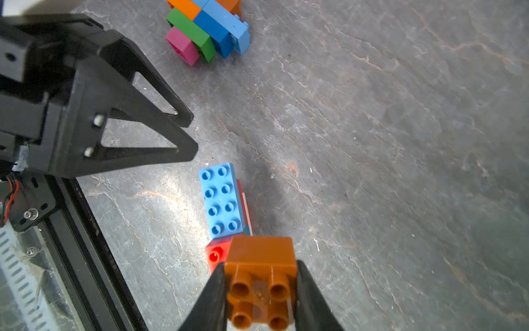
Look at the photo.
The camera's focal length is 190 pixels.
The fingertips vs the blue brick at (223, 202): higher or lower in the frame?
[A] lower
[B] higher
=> A
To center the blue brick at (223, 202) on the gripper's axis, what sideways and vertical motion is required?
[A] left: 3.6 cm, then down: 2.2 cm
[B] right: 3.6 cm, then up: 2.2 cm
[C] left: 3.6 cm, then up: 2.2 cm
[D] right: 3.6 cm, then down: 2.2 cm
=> A
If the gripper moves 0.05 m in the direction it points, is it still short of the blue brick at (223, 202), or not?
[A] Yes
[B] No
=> A
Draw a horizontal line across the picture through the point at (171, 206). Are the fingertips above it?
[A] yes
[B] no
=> B
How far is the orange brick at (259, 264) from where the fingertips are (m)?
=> 0.018 m.
